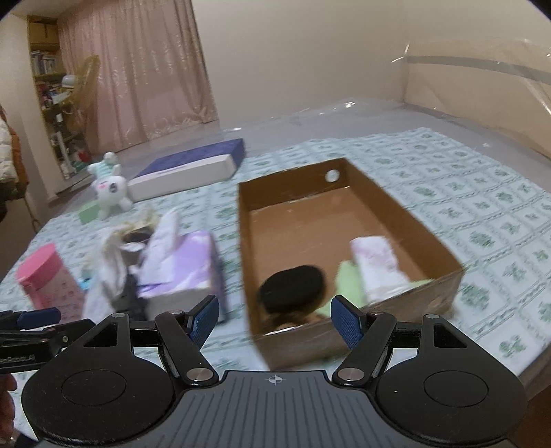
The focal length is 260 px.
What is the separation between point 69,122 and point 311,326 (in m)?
2.50

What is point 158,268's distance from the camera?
0.28 m

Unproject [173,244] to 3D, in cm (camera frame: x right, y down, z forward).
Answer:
(-12.7, 0.8, 30.3)

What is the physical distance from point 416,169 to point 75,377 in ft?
2.21

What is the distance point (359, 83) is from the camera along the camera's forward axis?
4.341 ft

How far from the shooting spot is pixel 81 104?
1341 mm

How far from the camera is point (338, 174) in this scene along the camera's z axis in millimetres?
486

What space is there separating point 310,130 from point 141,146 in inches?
58.28

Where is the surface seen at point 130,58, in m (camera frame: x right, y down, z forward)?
(-1.253, -1.558, 1.554)

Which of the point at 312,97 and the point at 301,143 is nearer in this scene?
the point at 301,143

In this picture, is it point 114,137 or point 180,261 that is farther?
point 114,137

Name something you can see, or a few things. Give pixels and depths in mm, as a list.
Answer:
- white folded towel (377, 265): 275 mm
- green cloth (348, 279): 296 mm

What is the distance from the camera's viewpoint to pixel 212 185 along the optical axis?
662 millimetres

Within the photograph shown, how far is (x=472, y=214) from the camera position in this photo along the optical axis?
37.3cm

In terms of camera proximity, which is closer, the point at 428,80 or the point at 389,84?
the point at 428,80

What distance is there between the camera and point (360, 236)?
1.214 ft

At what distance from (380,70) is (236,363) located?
172.8 cm

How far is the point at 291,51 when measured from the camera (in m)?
1.19
